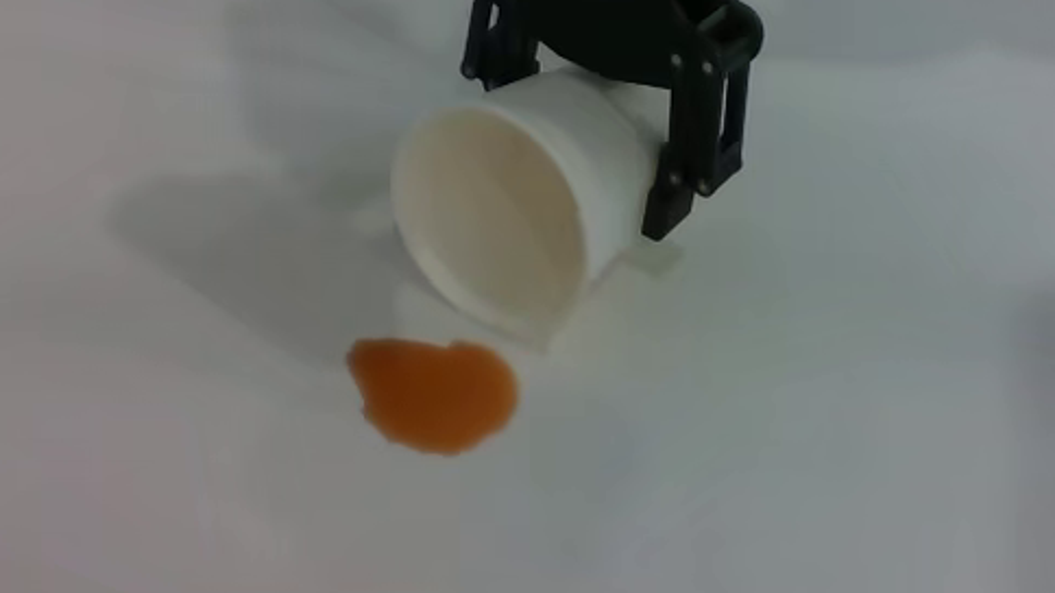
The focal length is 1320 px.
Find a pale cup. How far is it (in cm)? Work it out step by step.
Pixel: (489, 214)
Endpoints: (431, 285), (616, 100)
Apparent span = sqrt((616 - 431)^2 + (285 - 100)^2) = 262 px
True span ≈ 8.1 cm
Depth = focal length * true span / apparent span = 1320 * 8.1 / 262 = 40.8 cm
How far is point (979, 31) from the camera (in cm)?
55.5
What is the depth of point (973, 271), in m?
0.45
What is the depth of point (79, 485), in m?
0.35
